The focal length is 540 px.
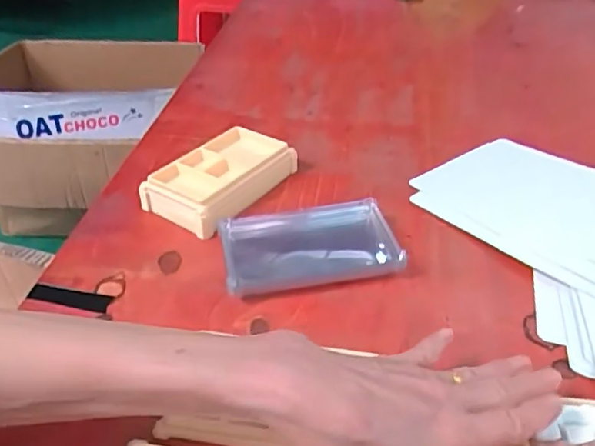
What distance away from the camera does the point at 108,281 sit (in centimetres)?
42.5

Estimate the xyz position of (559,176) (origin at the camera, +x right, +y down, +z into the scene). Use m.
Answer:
(0.262, -0.046, 0.534)

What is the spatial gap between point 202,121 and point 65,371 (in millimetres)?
444

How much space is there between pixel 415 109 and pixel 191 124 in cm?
27.4

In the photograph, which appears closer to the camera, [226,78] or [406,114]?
[406,114]

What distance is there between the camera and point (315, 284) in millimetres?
419

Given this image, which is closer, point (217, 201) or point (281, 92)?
point (217, 201)

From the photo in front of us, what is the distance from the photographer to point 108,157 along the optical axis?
4.463 feet

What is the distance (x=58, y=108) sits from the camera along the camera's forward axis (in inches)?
52.63

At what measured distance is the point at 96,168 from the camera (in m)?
1.385

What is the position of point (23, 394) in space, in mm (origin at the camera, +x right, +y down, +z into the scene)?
(-127, 80, 248)

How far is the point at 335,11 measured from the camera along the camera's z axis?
102.7 centimetres

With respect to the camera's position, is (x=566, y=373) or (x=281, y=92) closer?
(x=566, y=373)

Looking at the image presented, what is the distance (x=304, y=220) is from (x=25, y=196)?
48.39 inches

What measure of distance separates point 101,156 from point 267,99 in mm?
804

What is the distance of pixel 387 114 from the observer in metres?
0.638

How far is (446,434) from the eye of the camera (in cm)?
26.0

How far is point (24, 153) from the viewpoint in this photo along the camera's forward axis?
1.370m

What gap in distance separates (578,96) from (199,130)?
48.6 centimetres

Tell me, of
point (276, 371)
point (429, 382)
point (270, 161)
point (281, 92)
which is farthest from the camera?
point (281, 92)

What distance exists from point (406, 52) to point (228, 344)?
66.1 centimetres

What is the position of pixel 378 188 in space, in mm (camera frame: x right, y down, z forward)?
(81, -34, 535)

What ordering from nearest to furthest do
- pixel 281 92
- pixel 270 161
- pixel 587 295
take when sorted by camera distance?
pixel 587 295
pixel 270 161
pixel 281 92
